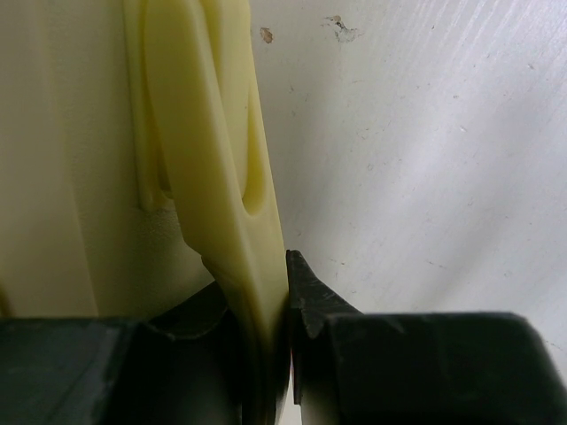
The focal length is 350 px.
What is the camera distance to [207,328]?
66 millimetres

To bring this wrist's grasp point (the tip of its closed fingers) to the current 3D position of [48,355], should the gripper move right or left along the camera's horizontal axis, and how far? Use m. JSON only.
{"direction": "left", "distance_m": 0.016}

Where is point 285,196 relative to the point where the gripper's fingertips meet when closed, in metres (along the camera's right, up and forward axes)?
(0.006, 0.026, 0.006)

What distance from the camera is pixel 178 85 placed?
0.242 ft

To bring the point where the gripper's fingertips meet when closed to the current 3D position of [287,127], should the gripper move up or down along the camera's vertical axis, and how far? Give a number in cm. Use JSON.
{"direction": "up", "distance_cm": 5.2}

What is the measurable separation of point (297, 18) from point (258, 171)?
0.061 meters

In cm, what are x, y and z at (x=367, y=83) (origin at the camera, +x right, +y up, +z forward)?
(2.9, 4.7, 12.2)

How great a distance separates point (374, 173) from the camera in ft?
0.450

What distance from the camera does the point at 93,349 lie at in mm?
32

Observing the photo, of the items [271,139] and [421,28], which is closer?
[421,28]

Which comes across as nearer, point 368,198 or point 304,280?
point 304,280

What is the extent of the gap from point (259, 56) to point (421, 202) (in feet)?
0.276

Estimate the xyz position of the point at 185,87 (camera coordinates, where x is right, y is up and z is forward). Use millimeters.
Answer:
(-21, 28, 73)

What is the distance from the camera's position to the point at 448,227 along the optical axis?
0.450ft

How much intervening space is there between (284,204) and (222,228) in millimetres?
78

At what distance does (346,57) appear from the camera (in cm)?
12.0

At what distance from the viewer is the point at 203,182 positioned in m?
0.079

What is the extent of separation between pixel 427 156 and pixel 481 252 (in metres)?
0.046

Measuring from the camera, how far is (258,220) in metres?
0.092

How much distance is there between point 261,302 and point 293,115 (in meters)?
0.079

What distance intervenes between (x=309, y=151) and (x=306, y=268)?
0.051 meters

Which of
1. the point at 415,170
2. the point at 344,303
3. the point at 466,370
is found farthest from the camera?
the point at 415,170

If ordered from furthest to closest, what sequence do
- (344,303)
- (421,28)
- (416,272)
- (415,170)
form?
(416,272)
(415,170)
(421,28)
(344,303)

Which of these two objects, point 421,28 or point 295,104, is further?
point 295,104

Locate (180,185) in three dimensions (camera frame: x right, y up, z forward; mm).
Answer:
(-25, 8, 81)

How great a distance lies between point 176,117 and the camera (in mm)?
76

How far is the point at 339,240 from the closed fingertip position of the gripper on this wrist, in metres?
0.032
